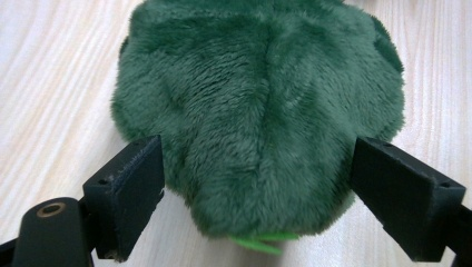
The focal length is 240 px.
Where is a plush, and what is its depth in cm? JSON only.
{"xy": [259, 80], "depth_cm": 9.6}
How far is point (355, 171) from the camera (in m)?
0.09
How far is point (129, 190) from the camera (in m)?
0.07
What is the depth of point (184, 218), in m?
0.14
